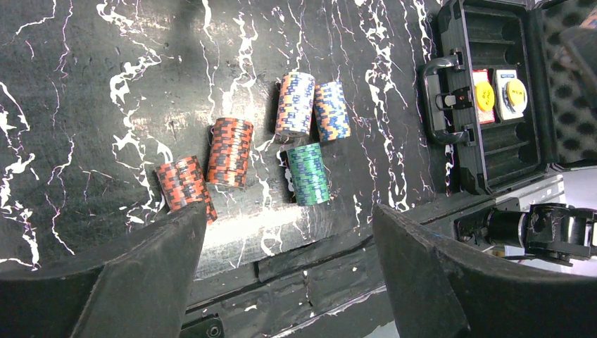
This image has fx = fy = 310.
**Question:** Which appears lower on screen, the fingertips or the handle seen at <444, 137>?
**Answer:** the fingertips

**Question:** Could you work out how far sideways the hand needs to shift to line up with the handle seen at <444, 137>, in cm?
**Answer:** right 24.1cm

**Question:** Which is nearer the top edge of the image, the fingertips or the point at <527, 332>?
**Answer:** the fingertips

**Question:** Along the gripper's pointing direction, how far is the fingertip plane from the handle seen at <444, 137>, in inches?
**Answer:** around 10.5in

